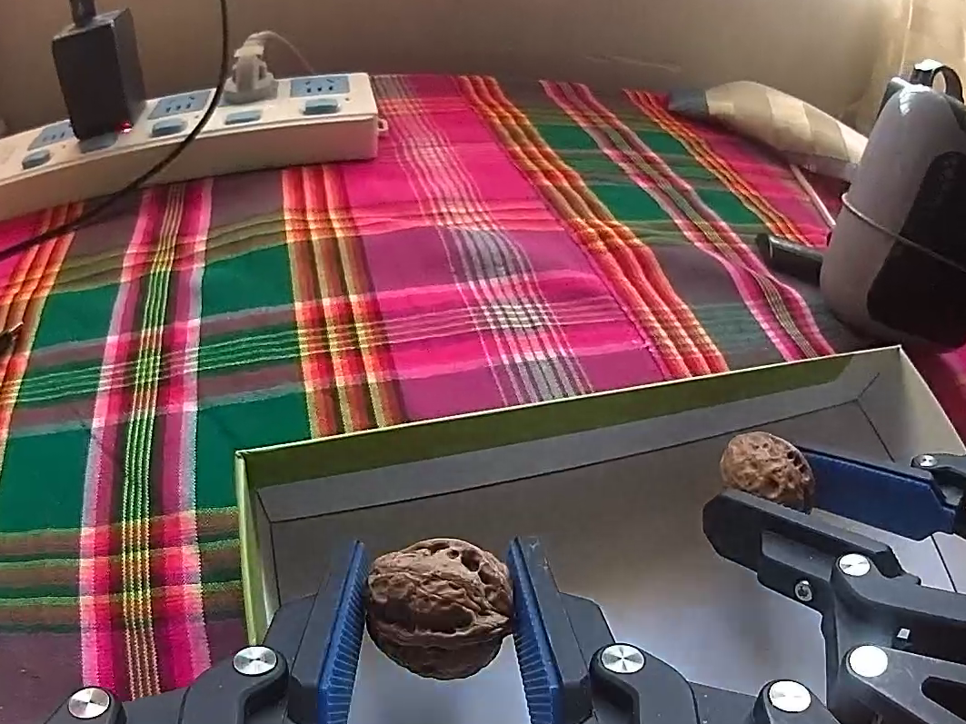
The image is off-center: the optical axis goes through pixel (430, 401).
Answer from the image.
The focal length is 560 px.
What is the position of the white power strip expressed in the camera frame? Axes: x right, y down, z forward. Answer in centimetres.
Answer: -5.6, -14.6, 24.9
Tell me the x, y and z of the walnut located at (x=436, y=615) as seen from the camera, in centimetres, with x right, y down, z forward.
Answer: 0.0, 3.6, 9.6
